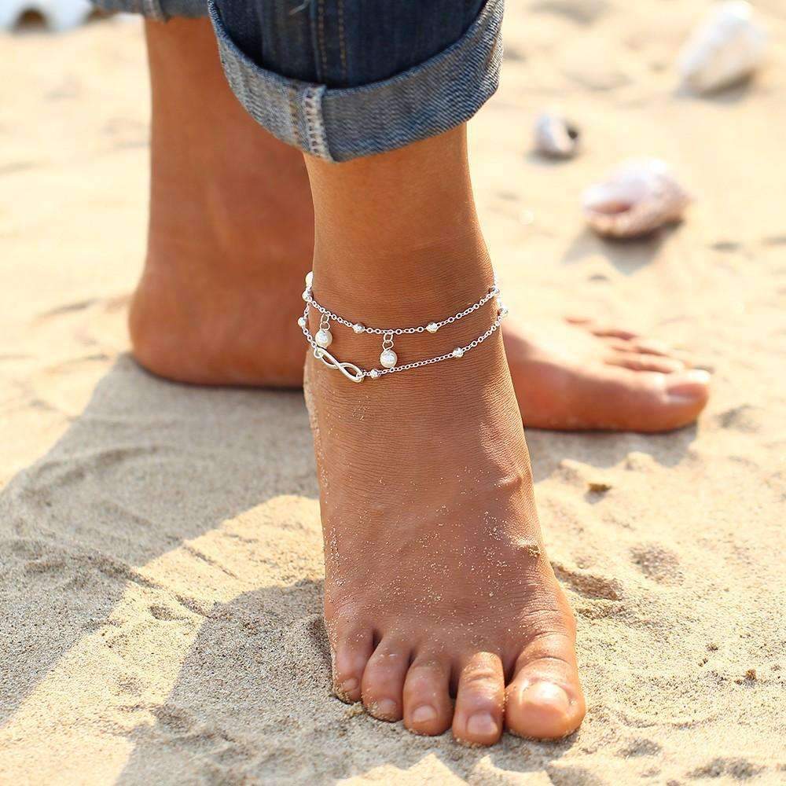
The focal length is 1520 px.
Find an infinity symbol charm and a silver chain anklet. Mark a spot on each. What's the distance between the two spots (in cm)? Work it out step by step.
Infinity symbol charm: at (339, 365), depth ≈ 53.2 cm
Silver chain anklet: at (387, 336), depth ≈ 52.1 cm
Offset across the image ≈ 1.9 cm
Depth offset = 53.2 - 52.1 = 1.1 cm
Distance = √(offset across the image² + depth offset²) = √(1.9² + 1.1²) = 2.2 cm
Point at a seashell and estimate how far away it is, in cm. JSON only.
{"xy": [635, 200], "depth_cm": 81.1}
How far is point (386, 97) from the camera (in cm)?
44.2
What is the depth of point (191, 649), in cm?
51.9
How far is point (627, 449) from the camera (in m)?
0.638
